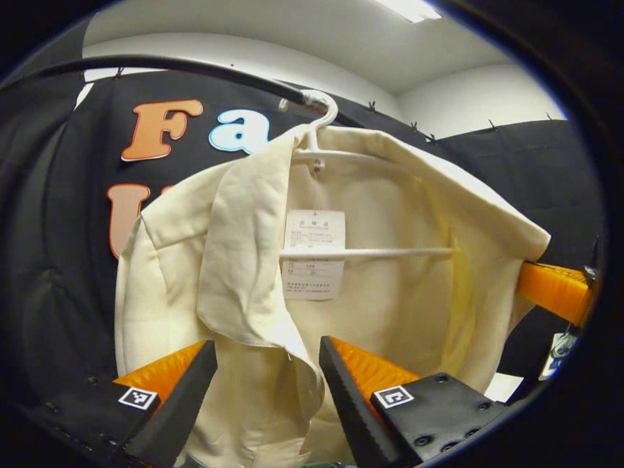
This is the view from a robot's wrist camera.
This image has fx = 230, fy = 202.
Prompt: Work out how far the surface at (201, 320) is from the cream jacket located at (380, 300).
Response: ~0.153 meters.

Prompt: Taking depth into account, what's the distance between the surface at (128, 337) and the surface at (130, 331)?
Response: ~0.006 meters.

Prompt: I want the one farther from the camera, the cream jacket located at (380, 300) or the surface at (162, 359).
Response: The cream jacket located at (380, 300).

